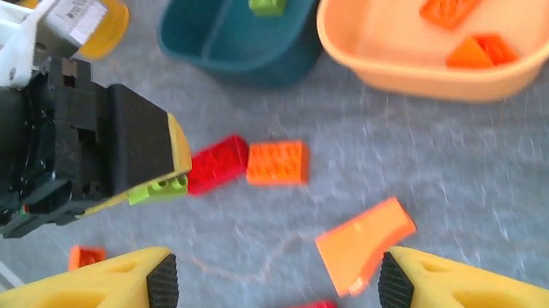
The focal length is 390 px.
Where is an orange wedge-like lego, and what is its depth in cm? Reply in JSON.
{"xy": [363, 246], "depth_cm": 25.7}
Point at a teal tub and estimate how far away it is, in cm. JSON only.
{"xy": [222, 30], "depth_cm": 43.8}
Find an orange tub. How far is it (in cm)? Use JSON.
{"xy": [373, 30], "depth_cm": 34.9}
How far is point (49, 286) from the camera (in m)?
0.069
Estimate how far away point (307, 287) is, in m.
0.294
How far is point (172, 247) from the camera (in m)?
0.362
